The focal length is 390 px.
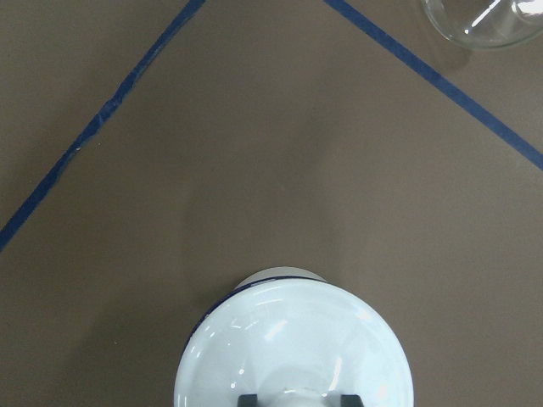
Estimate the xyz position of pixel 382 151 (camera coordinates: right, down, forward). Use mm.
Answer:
(83, -40, 294)

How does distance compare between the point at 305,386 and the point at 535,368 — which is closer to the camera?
the point at 305,386

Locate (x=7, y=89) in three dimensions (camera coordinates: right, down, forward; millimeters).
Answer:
(-201, -88, 299)

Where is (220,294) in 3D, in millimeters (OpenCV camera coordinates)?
(-38, 66, 291)

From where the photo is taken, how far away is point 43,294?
0.293 meters

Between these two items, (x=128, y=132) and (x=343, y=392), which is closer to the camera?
(x=343, y=392)

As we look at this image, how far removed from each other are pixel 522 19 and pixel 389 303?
0.781 ft

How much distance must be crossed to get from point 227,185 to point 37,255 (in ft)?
0.496

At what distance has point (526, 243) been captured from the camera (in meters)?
0.291

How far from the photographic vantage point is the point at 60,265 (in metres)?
0.293

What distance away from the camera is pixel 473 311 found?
0.951ft

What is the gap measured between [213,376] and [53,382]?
185mm

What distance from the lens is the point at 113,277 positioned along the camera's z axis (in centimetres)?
29.2

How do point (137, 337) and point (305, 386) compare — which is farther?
point (137, 337)

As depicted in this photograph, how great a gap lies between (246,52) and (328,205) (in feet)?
0.430

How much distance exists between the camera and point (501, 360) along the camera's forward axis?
288 mm

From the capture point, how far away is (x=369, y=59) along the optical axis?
29.7cm

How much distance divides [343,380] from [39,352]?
0.783 ft

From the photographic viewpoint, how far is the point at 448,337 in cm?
28.9

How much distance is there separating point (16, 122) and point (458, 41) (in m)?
0.340

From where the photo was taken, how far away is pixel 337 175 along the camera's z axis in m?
0.294
